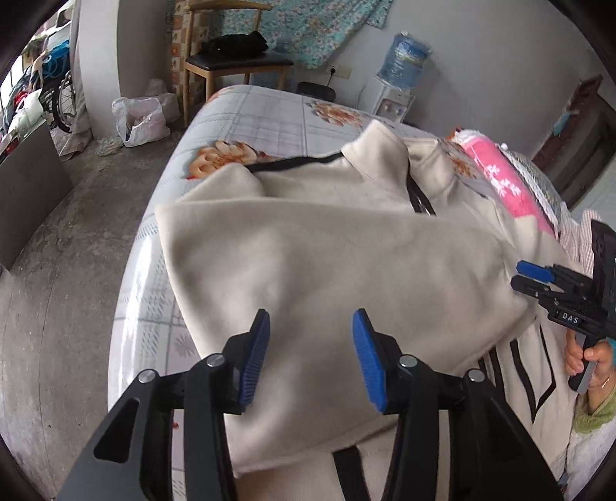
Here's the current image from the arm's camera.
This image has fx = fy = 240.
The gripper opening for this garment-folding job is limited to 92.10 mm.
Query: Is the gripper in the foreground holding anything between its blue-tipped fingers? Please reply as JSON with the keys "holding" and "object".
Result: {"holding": false, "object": null}
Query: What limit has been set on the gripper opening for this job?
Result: 92.10 mm
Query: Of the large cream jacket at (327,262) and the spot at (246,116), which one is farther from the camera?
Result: The spot at (246,116).
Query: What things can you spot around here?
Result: A cream garment, a patterned cover, a wooden chair with a black item on it, a water dispenser with a blue bottle, plastic bags, a pink item and black grippers with blue tips.
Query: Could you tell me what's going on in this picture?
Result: A cream garment with dark straps is spread out on a patterned surface in a room, with a blue-tipped gripper open over it and a second hand-held gripper at the right.
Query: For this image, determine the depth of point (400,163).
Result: 24.4 cm.
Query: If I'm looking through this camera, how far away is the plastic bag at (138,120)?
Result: 81.6 cm.
